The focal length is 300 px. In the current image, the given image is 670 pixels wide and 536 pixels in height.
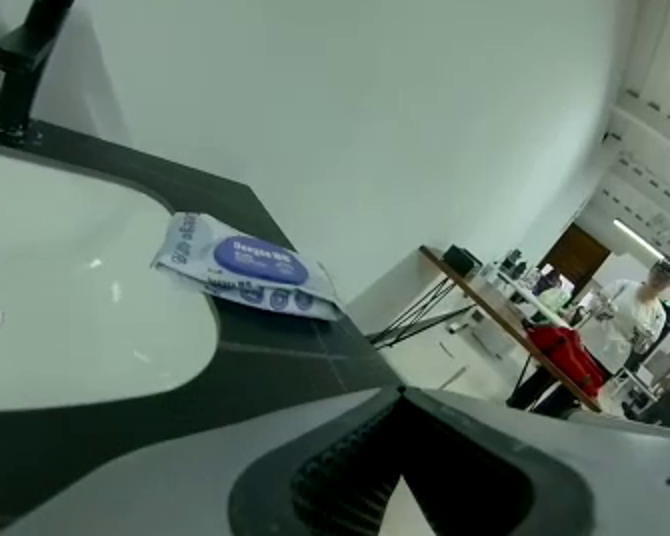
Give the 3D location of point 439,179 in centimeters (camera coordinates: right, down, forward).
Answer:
(36.8, -32.2, 100.7)

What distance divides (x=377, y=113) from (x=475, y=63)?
1.209ft

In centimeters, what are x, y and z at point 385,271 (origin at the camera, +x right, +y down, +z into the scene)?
(20.8, 1.4, 125.5)

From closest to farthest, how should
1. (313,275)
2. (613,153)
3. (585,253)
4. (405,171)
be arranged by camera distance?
1. (313,275)
2. (405,171)
3. (613,153)
4. (585,253)

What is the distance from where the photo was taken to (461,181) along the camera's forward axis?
1115 millimetres

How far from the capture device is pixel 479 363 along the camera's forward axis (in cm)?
255.8

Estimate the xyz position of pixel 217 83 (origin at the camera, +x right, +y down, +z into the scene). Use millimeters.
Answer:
(-195, -284, 422)

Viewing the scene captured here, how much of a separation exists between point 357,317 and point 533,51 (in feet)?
4.35

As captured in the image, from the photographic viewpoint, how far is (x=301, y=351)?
31.5 cm

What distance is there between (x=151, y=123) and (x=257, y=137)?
0.610 feet

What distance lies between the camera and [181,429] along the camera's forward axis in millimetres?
185

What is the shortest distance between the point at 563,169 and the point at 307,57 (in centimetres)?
257.8

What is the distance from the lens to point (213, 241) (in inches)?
13.06

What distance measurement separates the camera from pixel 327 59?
0.48 meters

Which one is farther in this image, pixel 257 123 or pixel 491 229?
pixel 491 229

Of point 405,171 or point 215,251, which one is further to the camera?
point 405,171

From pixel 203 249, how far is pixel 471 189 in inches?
47.67

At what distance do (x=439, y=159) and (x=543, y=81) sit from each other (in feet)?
2.18

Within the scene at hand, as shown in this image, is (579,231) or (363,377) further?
(579,231)

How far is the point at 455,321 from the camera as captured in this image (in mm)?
2945

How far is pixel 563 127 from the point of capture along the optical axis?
1.41 m

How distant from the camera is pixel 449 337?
8.628 feet

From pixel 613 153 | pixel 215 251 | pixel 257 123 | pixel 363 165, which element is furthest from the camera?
pixel 613 153
